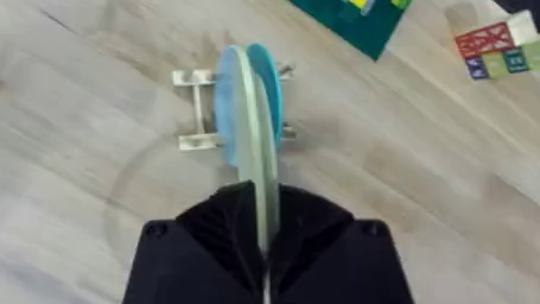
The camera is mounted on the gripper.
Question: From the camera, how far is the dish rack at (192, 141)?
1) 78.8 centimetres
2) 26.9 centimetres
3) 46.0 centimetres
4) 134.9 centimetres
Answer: 3)

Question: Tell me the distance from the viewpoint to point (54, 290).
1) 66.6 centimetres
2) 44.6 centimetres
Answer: 2)

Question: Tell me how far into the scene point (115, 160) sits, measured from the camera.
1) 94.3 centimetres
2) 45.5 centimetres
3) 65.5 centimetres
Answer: 2)

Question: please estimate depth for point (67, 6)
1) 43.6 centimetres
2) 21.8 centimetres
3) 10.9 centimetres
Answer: 1)

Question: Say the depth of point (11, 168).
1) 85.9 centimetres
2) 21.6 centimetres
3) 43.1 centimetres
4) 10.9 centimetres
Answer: 3)

